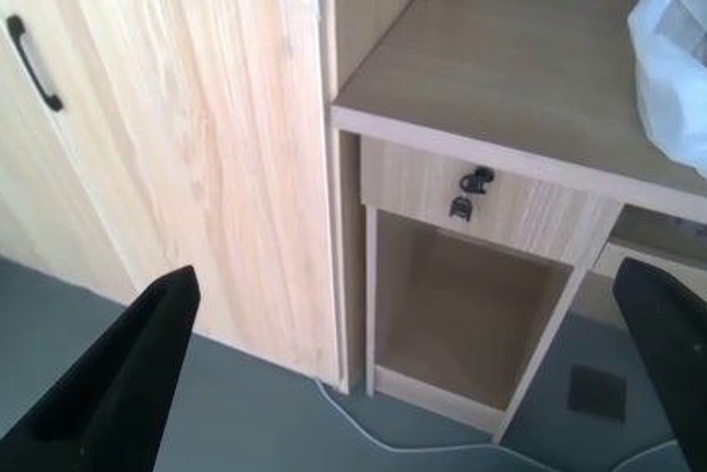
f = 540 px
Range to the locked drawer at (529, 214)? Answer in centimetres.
In camera coordinates, the locked drawer at (529, 214) has a depth of 61.1cm.
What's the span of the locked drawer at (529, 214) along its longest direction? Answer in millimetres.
In real life, the locked drawer at (529, 214) is about 288mm long.
